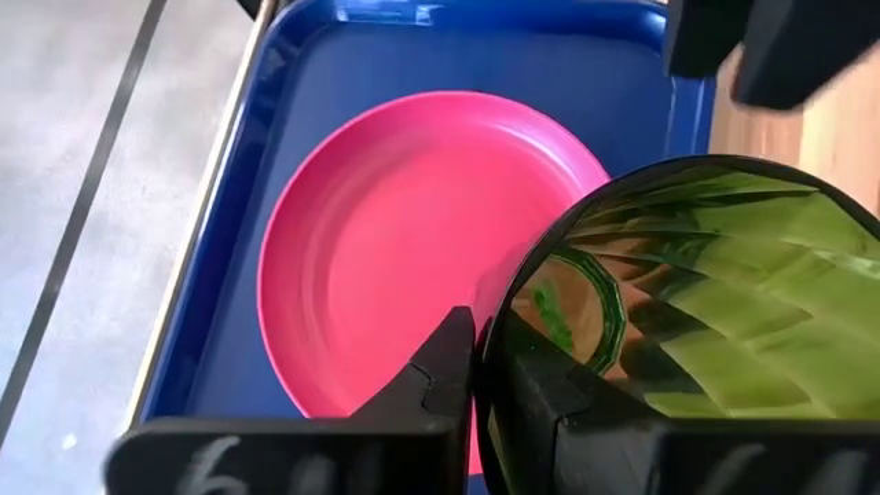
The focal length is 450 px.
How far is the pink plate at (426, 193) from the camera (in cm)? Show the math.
Actual span ≈ 24.3 cm
Edge pixels: (278, 376), (514, 102)
Apparent span = √((514 - 278)² + (376 - 102)²) = 362 px
Distance from the camera = focal length × actual span / apparent span = 450 × 24.3 / 362 = 30.2 cm
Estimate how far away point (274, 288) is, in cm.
31.8
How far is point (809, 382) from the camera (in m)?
0.115
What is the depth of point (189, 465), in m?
0.036
